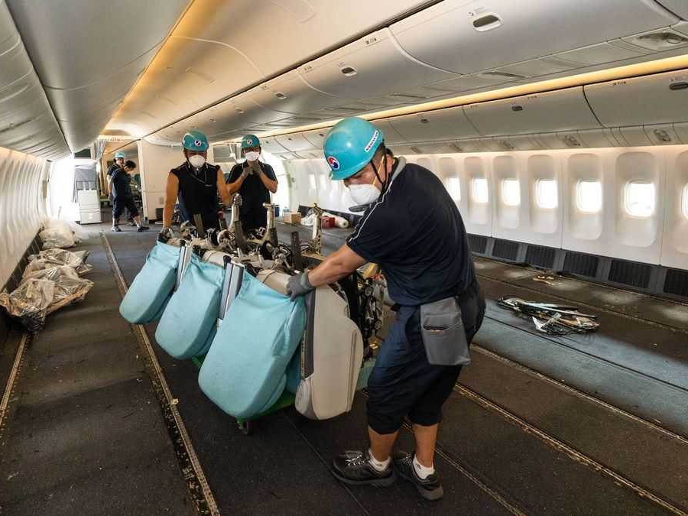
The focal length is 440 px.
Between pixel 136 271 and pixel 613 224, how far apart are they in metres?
9.25

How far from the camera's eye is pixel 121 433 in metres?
3.45

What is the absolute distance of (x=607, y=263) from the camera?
27.3ft

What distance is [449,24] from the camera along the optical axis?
9.60 ft

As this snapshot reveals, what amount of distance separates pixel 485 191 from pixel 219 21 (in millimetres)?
8357

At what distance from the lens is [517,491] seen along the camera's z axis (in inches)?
114

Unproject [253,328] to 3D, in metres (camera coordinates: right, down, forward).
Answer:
(-0.60, 0.47, 2.88)

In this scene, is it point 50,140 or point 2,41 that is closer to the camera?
point 2,41

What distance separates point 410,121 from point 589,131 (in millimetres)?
3014

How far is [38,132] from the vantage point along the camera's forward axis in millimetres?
5158

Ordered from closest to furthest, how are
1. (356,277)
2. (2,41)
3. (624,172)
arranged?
(2,41) → (356,277) → (624,172)

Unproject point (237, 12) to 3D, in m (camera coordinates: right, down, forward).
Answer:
(-0.98, -2.25, 3.98)

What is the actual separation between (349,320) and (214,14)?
3.28 metres

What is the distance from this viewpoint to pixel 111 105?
560 cm

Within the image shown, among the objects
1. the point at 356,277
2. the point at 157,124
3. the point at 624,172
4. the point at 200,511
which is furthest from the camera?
the point at 157,124

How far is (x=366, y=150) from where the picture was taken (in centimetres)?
245

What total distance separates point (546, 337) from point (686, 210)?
3960 millimetres

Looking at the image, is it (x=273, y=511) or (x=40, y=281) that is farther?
(x=40, y=281)

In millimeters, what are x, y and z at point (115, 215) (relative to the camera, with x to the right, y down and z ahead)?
(-7429, -1385, 14017)

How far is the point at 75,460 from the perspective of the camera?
312 cm

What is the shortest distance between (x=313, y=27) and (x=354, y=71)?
2.04 feet

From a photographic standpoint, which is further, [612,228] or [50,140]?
[612,228]

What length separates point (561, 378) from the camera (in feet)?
14.9
